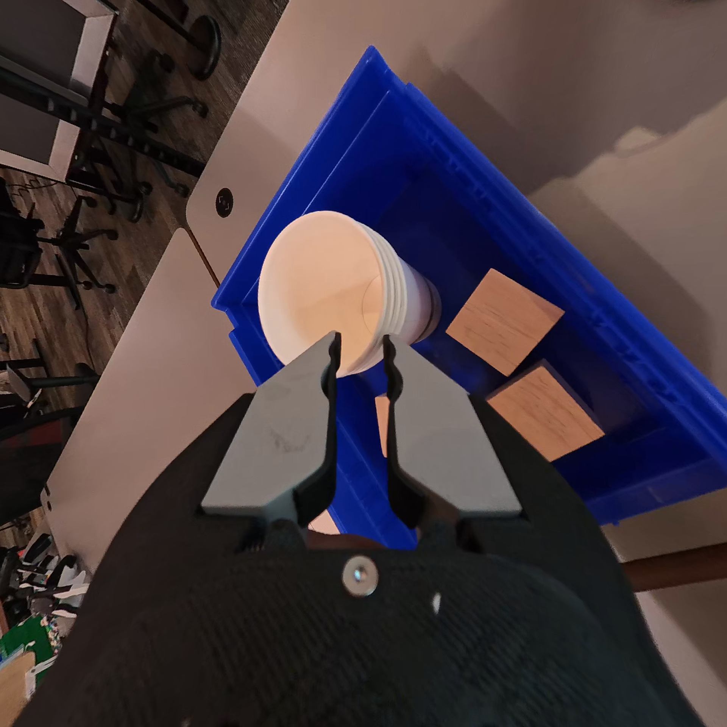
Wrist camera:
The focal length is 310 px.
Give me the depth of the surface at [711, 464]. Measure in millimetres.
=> 156 millimetres
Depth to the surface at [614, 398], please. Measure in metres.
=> 0.209 metres
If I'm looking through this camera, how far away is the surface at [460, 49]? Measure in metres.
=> 0.236 metres
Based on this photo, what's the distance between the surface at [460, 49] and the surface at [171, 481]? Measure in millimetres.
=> 338 millimetres
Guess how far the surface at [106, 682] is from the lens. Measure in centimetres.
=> 3.9 centimetres
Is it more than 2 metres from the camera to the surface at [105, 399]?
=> no
